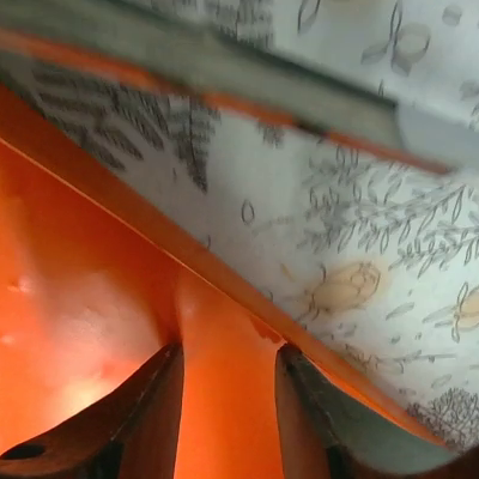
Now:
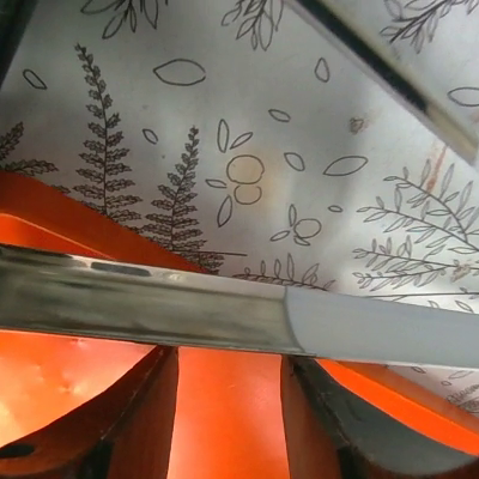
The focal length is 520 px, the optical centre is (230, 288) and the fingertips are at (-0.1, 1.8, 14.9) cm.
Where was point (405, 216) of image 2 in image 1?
out of view
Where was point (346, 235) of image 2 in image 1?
[458, 59]
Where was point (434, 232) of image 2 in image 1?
out of view
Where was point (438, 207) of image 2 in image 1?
out of view
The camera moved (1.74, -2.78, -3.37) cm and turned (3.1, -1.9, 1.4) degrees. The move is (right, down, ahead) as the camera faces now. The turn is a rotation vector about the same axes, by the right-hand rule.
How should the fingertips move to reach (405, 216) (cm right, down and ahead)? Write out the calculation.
Match in image 1: out of view, so can't triangulate
Depth by eye ~ 13.8 cm
Right of the camera = (x - centre x) * depth / focal length = (405 - 230) * 13.8 / 520 = 4.6 cm
Down from the camera = (y - centre y) * depth / focal length = (216 - 288) * 13.8 / 520 = -1.9 cm
Offset = (right, down, depth) - fingertips = (4.6, -1.9, 13.8) - (-0.1, 1.8, 14.9) = (4.7, -3.7, -1.1) cm
If I closed now, would that point be between the fingertips? no
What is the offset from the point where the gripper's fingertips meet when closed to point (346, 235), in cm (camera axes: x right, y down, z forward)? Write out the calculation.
Match in image 1: (458, 59)
Lens distortion: small
Without the rotation = (458, 59) rotated by (-3.1, 1.9, -1.4) degrees = (468, 83)
Disparity in y = 83 - 235 = -152 px
Pixels from centre = 83 - 288 = -205 px
Depth = (focal length * move down - pixels from centre * move ahead) / disparity = (520 * (-2.78) - (-205) * (-3.37)) / (-152) = (-1445.6 - 690.85) / (-152) = -2136.45 / (-152) = 14.1 cm
Right of the camera = (x - centre x) * depth / focal length = (346 - 230) * 14.1 / 520 = 3.1 cm
Down from the camera = (y - centre y) * depth / focal length = (235 - 288) * 14.1 / 520 = -1.4 cm
Offset = (right, down, depth) - fingertips = (3.1, -1.4, 14.1) - (-0.1, 1.8, 14.9) = (3.2, -3.2, -0.8) cm
If I closed now, would that point be between the fingertips? no
